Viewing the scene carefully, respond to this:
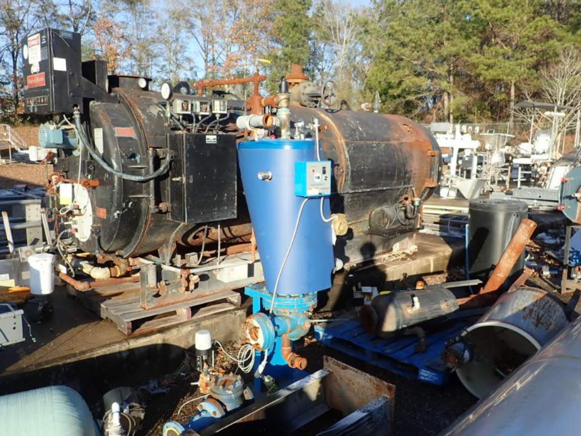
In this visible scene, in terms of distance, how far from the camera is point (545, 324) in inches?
141

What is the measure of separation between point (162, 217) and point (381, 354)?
7.77 ft

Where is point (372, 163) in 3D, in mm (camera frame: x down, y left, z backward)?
(-660, -983, -5887)

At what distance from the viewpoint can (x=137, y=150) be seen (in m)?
4.29

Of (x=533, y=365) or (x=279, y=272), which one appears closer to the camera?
(x=533, y=365)

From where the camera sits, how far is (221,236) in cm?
521

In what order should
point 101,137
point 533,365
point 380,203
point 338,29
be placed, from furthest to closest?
1. point 338,29
2. point 380,203
3. point 101,137
4. point 533,365

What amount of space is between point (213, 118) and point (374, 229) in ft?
8.54

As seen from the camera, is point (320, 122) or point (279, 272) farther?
point (320, 122)

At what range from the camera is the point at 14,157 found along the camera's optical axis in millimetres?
23331

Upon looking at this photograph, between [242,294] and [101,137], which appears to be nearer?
[101,137]

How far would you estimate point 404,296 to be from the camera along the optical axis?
4.61 metres

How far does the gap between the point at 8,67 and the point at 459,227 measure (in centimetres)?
3085

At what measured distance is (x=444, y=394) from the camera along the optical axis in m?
4.11

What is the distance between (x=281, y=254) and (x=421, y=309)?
1.77 m

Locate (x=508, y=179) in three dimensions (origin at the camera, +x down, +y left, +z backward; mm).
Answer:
(-1284, -7203, -16200)

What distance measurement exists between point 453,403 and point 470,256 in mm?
2938

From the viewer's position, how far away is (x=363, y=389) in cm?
311

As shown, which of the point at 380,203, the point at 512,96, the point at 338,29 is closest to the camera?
the point at 380,203

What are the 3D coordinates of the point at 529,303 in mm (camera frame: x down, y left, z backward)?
(647, -1814, -3726)

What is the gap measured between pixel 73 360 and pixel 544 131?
18.6 m

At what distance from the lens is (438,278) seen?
7.26m

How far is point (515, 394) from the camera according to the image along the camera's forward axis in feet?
6.06
